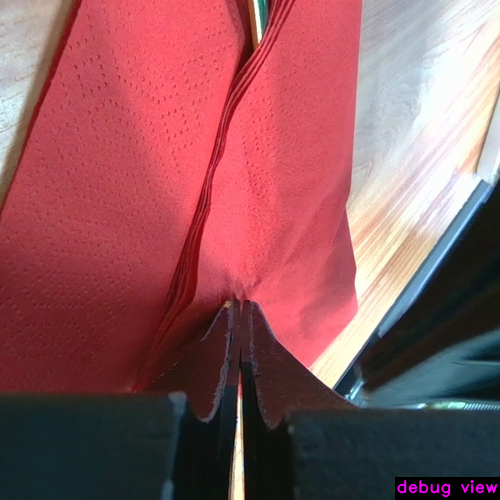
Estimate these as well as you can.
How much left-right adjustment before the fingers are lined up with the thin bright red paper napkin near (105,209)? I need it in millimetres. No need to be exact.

28 left

